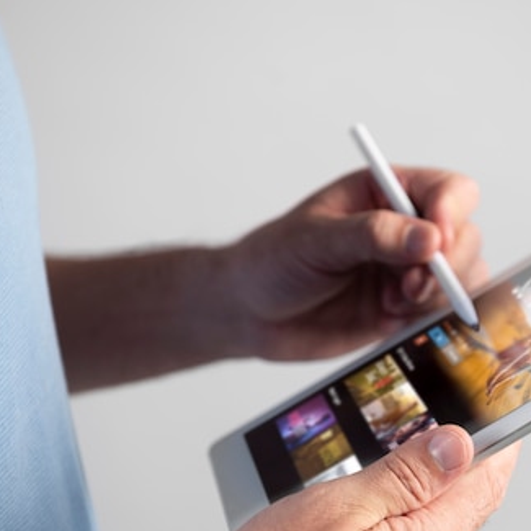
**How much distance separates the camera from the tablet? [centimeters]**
48 centimeters

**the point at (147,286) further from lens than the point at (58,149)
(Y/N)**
N

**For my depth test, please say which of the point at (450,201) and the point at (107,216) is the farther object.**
The point at (107,216)

